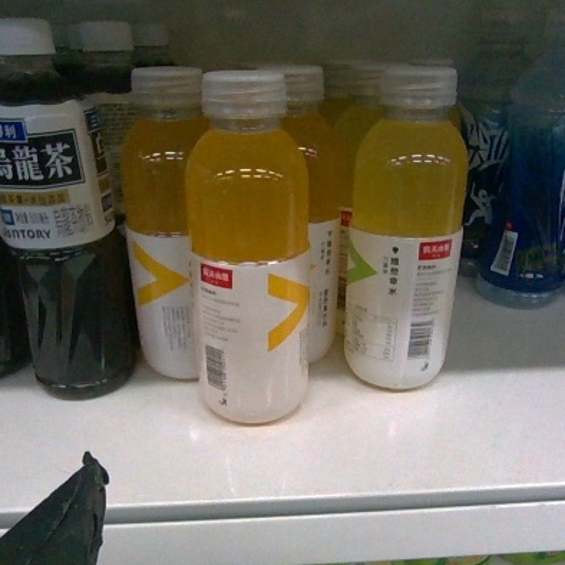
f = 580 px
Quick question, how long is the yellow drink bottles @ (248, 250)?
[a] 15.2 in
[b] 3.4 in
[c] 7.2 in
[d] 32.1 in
c
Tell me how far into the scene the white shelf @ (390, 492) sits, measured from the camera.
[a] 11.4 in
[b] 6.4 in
a
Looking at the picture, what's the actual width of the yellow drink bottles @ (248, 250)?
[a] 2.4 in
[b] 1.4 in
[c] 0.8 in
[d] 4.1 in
a
